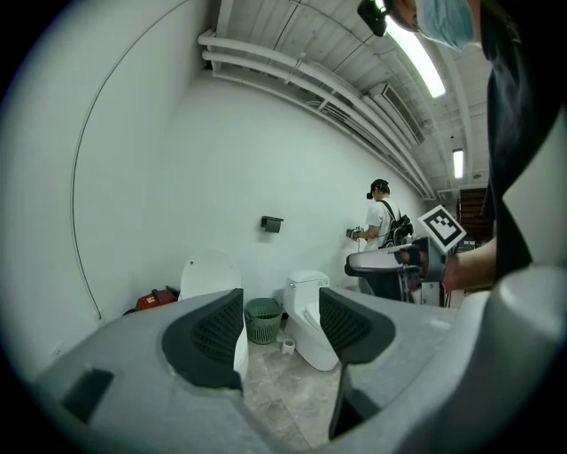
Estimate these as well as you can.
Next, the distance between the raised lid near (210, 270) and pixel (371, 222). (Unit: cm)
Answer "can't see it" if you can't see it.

142.7

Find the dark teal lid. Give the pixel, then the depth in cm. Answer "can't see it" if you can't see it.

can't see it

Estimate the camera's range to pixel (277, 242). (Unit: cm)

131.7

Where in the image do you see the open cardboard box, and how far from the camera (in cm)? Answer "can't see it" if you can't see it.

can't see it

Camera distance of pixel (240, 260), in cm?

116.3

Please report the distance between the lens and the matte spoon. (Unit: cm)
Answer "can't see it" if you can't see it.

can't see it

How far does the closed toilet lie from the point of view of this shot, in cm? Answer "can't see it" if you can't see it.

77.6

